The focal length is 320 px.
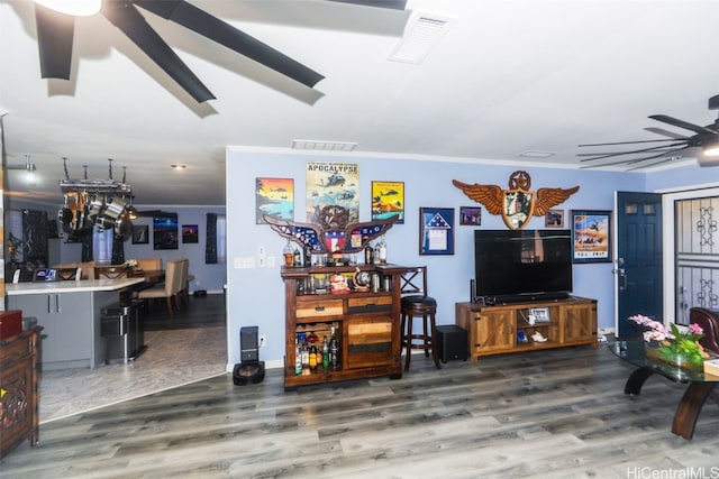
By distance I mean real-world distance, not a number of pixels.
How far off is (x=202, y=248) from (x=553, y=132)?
8733 mm

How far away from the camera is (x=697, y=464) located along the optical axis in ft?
6.62

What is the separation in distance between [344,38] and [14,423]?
3.12 m

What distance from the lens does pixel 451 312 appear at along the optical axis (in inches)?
163

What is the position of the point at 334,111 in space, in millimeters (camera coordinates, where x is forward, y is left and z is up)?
(2619, 204, 1033)

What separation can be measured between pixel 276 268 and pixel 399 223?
155 cm

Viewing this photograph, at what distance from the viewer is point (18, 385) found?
6.96 feet

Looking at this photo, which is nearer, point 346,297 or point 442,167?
point 346,297

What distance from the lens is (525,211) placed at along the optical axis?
14.4ft

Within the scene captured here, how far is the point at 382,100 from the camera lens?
242 cm

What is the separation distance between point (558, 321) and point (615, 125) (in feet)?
7.54

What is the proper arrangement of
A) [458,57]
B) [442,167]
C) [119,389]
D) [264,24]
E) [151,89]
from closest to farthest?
[264,24]
[458,57]
[151,89]
[119,389]
[442,167]

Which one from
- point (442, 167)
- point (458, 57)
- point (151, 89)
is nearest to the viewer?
point (458, 57)

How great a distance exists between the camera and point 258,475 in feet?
6.47

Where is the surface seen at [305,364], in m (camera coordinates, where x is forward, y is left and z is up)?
(3.25, 0.54, -1.25)

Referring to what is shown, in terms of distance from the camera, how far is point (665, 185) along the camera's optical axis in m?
4.64

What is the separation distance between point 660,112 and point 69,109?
4.82 m

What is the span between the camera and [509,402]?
2.81 meters

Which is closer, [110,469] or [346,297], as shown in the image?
[110,469]

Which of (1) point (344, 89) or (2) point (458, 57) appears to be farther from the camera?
(1) point (344, 89)

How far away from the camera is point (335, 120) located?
282 cm

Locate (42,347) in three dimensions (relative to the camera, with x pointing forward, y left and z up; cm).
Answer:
(354, 346, -117)

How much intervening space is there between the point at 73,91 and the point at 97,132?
99 centimetres
